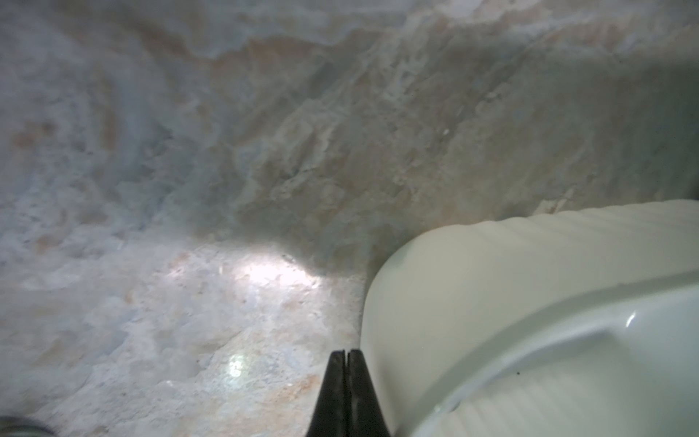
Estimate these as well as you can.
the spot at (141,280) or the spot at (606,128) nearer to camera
the spot at (141,280)

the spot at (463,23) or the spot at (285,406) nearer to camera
the spot at (463,23)

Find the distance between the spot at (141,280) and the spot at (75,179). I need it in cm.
approx. 3.9 cm

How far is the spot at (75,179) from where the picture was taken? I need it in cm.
approx. 7.7 cm

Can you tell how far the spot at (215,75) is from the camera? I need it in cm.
approx. 7.5 cm

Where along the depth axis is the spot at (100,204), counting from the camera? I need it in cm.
approx. 8.1 cm

